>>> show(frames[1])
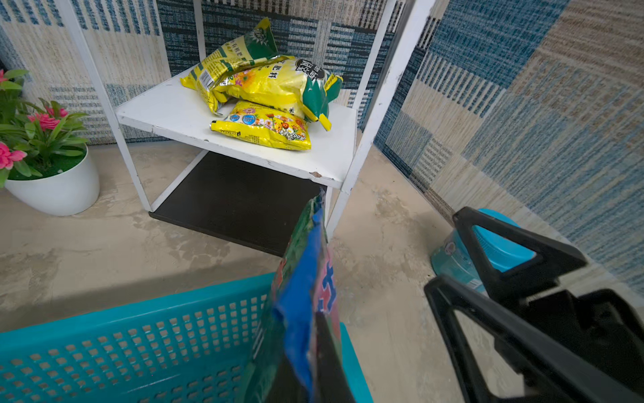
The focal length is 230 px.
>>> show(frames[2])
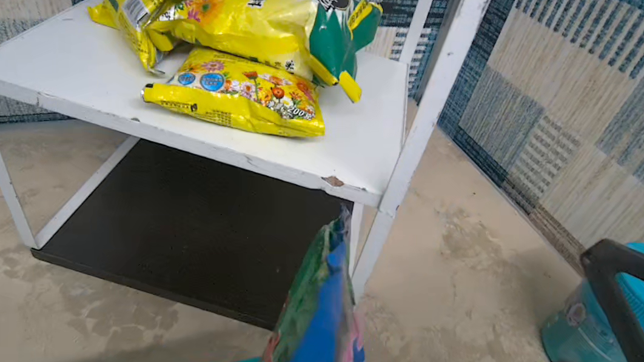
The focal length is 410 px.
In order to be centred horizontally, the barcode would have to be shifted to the right.
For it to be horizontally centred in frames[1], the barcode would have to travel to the right.
